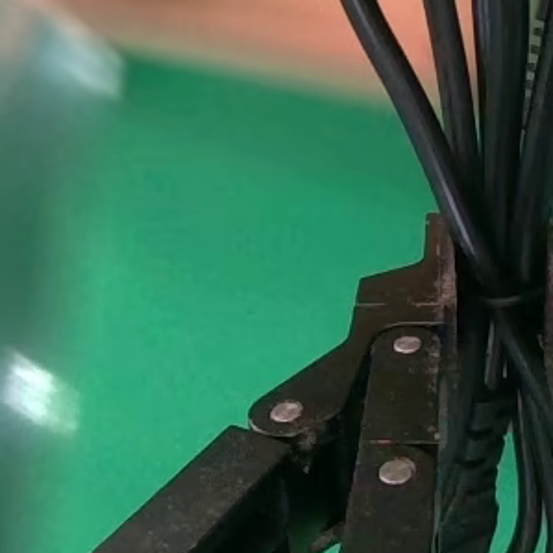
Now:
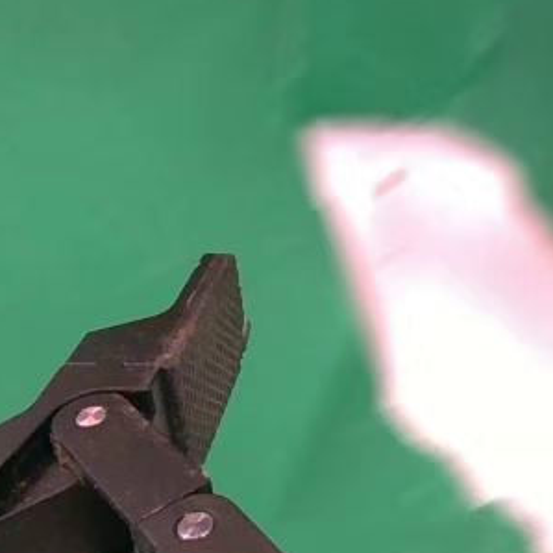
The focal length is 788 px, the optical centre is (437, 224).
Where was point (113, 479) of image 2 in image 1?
on the gripper
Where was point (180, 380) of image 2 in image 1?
on the gripper
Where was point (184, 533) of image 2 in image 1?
on the gripper
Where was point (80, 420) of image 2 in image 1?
on the gripper
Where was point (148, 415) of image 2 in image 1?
on the gripper
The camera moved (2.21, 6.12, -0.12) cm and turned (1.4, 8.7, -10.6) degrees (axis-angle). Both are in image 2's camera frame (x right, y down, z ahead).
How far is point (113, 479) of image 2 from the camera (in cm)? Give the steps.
In image 1: it moves with the camera, so can't triangulate
Estimated depth ≈ 9.2 cm
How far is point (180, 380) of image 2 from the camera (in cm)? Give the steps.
In image 1: it moves with the camera, so can't triangulate
Estimated depth ≈ 12.1 cm
